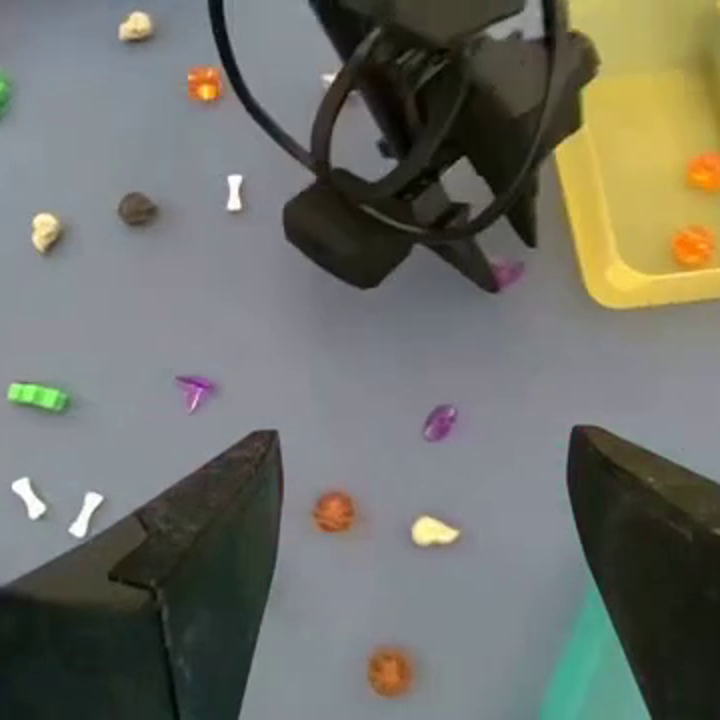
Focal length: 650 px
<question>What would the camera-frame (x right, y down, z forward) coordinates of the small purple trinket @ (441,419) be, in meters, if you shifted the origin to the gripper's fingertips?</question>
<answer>(0.036, 0.017, 0.270)</answer>
